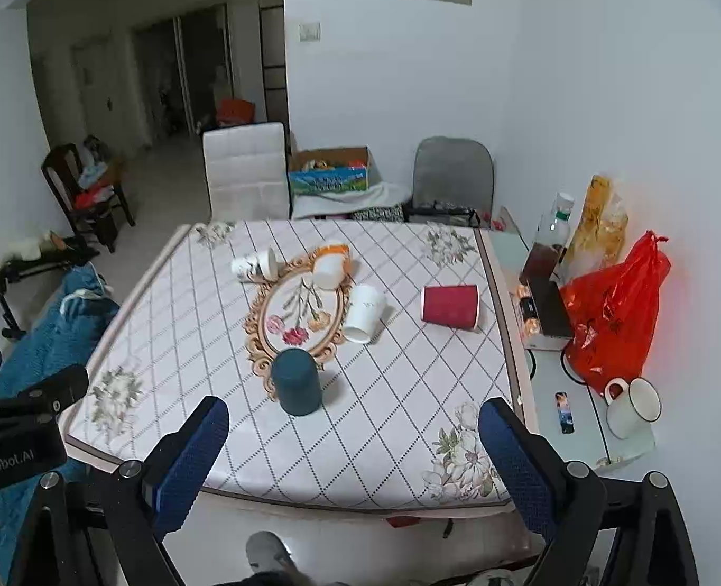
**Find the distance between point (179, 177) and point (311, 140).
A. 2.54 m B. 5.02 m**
A

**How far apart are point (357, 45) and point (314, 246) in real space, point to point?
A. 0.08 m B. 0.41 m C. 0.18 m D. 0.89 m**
D

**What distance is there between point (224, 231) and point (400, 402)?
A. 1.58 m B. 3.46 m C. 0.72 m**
C

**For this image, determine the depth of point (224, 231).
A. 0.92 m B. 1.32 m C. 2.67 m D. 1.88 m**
A

